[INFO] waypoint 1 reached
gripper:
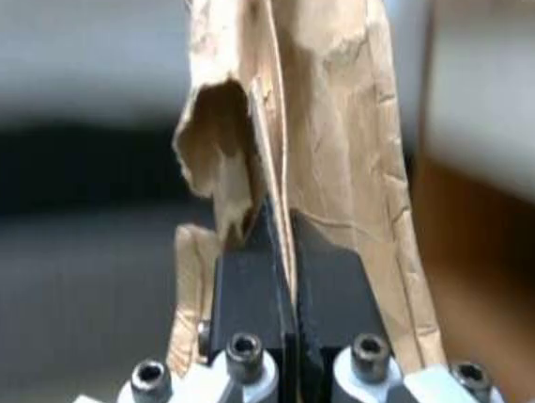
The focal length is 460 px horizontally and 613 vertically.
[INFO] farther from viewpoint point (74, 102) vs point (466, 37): Point (466, 37).
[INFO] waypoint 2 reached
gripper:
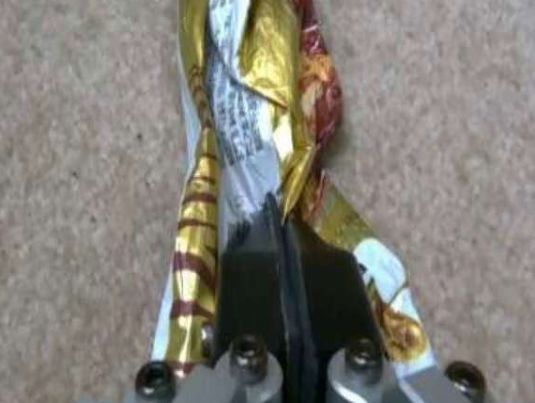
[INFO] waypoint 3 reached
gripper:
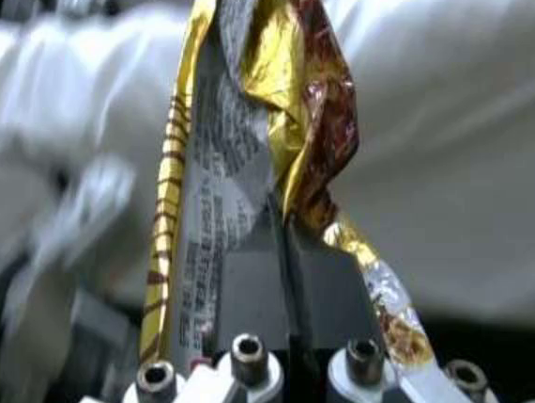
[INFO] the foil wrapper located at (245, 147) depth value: 15.1 centimetres.
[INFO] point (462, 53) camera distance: 39.9 centimetres.
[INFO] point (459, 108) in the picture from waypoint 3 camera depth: 41.4 centimetres.
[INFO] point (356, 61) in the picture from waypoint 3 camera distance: 39.8 centimetres.
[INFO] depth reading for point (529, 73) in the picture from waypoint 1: 55.7 centimetres.
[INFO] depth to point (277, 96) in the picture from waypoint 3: 14.8 centimetres.
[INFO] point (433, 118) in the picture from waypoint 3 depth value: 41.6 centimetres.
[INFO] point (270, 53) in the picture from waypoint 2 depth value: 15.9 centimetres.
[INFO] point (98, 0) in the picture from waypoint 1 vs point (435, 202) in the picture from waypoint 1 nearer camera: Point (98, 0) in the picture from waypoint 1.
